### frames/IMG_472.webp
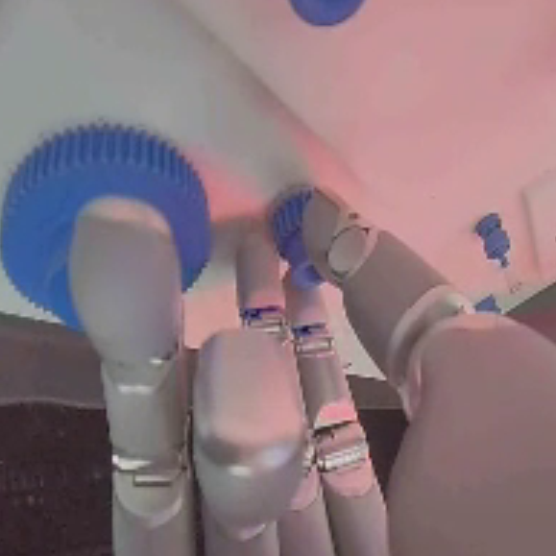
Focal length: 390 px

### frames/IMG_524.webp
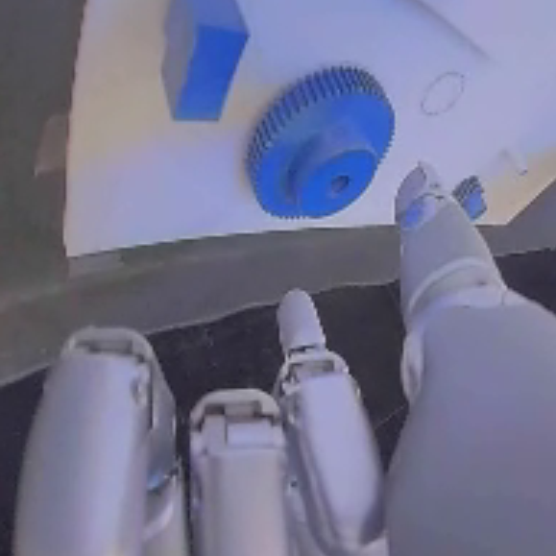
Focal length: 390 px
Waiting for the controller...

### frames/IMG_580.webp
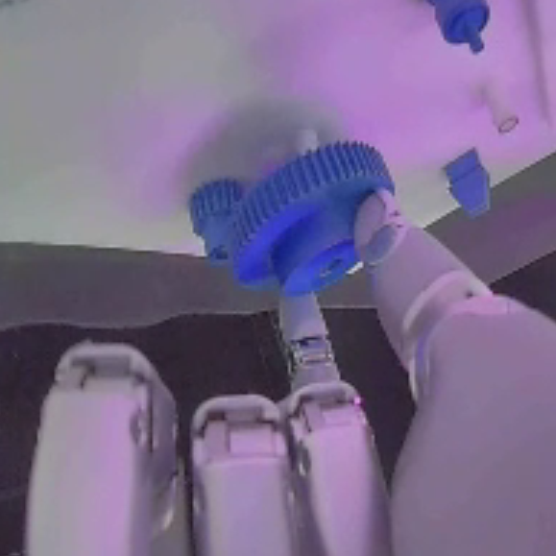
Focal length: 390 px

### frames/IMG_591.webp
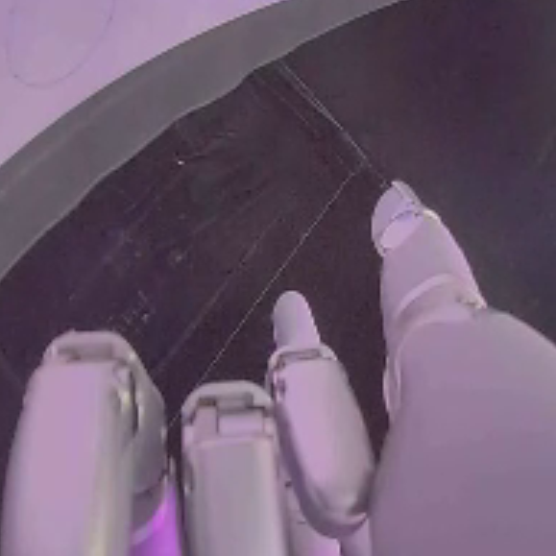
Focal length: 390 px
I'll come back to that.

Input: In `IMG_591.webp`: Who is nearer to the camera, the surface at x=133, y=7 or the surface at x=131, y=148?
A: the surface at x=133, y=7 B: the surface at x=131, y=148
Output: A
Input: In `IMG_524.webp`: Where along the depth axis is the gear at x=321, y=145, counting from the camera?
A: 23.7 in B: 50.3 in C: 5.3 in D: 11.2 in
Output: C
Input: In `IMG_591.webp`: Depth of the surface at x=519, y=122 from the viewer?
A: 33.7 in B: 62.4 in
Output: A
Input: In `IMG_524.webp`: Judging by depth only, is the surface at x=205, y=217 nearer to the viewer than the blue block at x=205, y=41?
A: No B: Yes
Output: A
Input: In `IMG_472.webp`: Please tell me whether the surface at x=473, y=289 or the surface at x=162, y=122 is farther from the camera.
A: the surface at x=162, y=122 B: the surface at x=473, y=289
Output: B
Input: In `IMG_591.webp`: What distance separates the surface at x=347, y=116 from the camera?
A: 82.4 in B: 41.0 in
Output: B
